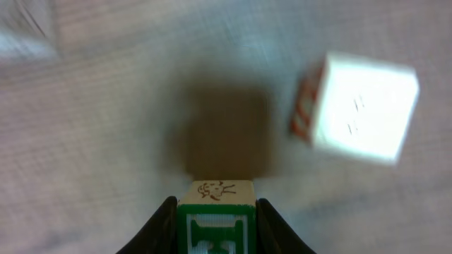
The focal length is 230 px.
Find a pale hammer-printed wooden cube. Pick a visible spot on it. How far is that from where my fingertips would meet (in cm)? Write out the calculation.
Where the fingertips would meet: pixel (223, 210), depth ≈ 9.5 cm
Pale hammer-printed wooden cube: pixel (217, 204), depth ≈ 7.6 cm
Ahead = object depth − fingertip depth = 7.6 − 9.5 = -1.9 cm
Right of the fingertips ≈ -0.2 cm
Down from the fingertips ≈ -0.9 cm
Straight-line distance = √(ahead² + right² + down²) = √((-1.9)² + (-0.2)² + (-0.9)²) = 2.1 cm
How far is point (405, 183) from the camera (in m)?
0.109
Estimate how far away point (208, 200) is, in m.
0.081
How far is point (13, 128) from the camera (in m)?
0.116
